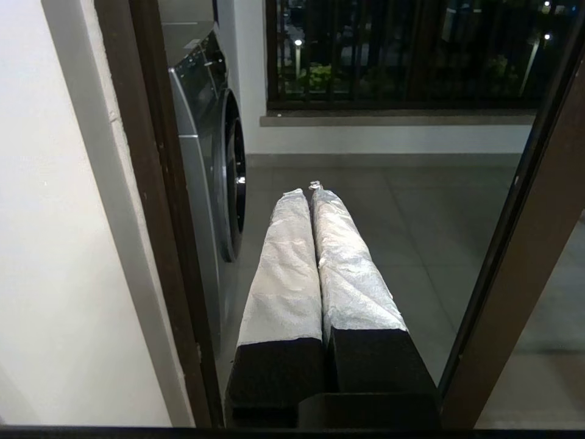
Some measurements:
<question>What depth does the camera see point (53, 230) at, in cm? Answer in JSON.</question>
<answer>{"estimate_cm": 26.9}</answer>
<question>closer to camera: point (103, 302) or point (157, 344)? Answer in JSON.</question>
<answer>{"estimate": "point (103, 302)"}</answer>
<question>Can you tell if point (159, 361) is closer to the camera than point (49, 292)? Answer in JSON.</question>
<answer>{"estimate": false}</answer>
